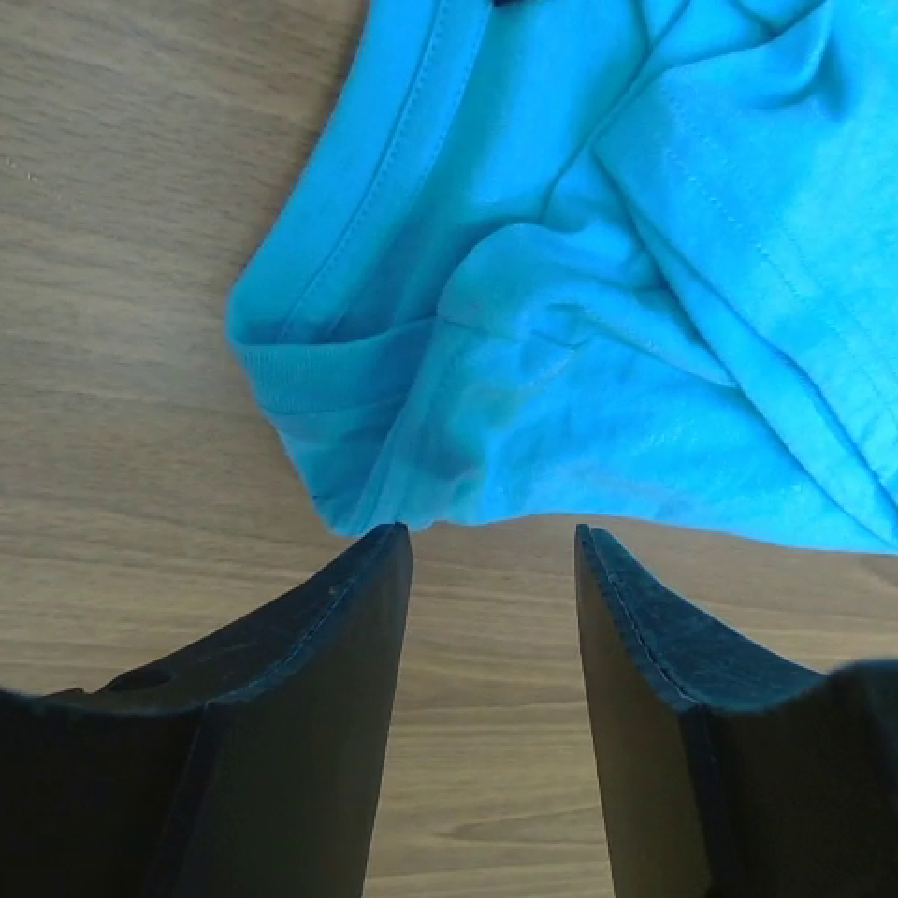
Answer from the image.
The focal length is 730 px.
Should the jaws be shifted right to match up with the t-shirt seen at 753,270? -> yes
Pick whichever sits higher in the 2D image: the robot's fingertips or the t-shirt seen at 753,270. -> the t-shirt seen at 753,270
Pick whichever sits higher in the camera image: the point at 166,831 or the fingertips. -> the fingertips
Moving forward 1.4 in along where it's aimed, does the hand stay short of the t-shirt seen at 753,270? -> yes
